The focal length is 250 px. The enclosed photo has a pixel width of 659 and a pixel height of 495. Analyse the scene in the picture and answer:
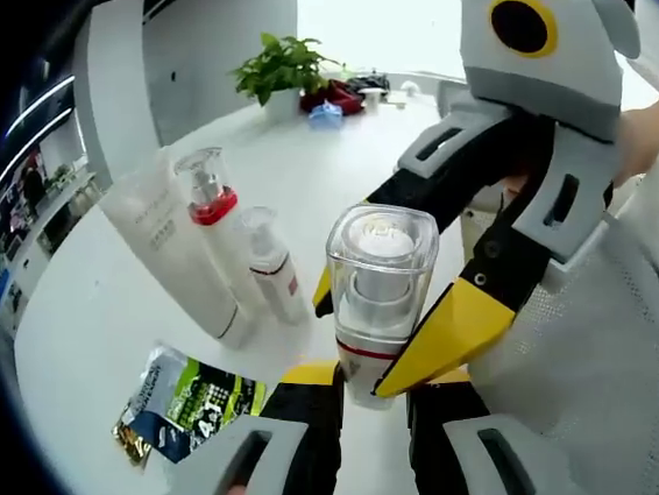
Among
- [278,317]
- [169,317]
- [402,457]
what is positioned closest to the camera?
[402,457]

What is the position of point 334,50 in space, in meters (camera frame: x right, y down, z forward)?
(-0.032, -1.703, 1.641)

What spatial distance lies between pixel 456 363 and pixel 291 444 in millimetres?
54

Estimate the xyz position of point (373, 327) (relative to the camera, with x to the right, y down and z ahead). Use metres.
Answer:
(0.013, 0.024, 0.071)

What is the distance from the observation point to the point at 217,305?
18.4 centimetres

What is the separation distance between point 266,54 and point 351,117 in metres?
0.42

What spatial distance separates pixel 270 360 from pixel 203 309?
8.1 centimetres

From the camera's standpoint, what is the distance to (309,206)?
387 mm

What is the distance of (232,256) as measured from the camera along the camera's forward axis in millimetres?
195

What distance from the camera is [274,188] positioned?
0.45m

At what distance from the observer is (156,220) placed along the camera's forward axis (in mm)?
124

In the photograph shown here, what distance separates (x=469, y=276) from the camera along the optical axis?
0.07 metres

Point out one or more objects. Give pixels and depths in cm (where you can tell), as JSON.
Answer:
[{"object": "small bottle", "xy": [274, 269], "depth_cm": 17.7}, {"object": "white tube", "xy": [168, 247], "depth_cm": 13.4}, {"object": "white table", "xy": [97, 318]}, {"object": "sachet", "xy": [185, 402], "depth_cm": 17.2}, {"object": "red-collared pump bottle", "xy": [211, 225], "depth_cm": 17.0}]

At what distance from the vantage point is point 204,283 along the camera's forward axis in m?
0.17

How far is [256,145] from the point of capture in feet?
2.16

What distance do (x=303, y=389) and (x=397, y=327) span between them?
44 millimetres

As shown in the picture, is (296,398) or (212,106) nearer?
(296,398)

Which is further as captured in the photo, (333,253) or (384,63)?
(384,63)
